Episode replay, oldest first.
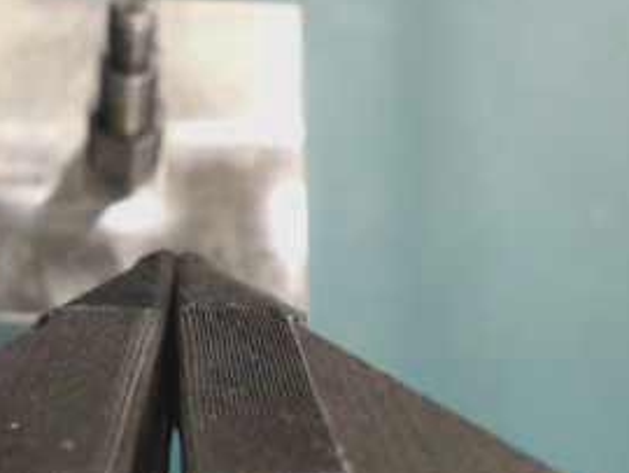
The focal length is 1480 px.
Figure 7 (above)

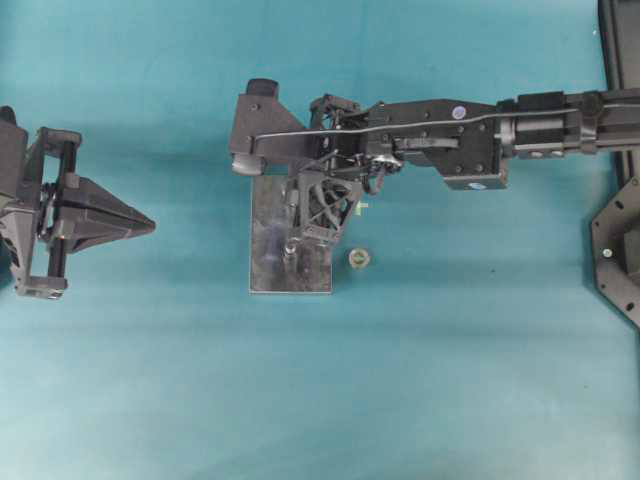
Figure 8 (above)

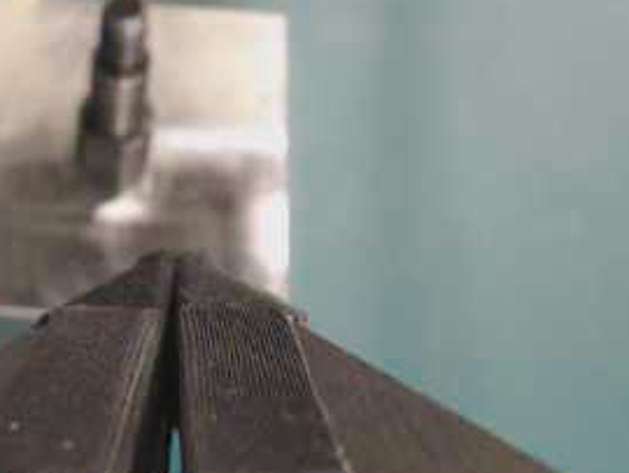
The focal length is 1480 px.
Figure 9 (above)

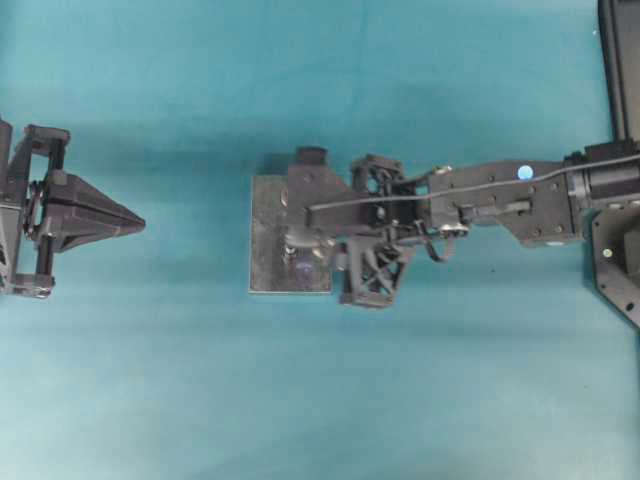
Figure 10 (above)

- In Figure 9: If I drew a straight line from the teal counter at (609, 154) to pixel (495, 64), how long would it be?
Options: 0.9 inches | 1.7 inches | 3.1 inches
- 1.7 inches
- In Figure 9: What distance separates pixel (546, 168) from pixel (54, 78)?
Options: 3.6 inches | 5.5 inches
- 5.5 inches
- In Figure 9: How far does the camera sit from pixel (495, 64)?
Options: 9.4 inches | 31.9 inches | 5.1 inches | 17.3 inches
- 17.3 inches
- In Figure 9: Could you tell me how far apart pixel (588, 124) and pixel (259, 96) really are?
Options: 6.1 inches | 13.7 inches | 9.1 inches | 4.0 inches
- 4.0 inches
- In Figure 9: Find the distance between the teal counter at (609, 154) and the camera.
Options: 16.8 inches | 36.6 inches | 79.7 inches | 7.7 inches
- 16.8 inches
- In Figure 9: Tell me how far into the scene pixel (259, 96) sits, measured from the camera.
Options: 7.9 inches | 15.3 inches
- 15.3 inches
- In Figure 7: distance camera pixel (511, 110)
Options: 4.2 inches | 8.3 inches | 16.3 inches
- 16.3 inches
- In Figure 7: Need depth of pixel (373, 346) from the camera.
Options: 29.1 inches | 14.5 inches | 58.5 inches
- 14.5 inches
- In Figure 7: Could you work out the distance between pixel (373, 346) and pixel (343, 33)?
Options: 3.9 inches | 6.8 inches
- 3.9 inches
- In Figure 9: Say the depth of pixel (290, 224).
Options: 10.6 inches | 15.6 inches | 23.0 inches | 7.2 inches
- 15.6 inches
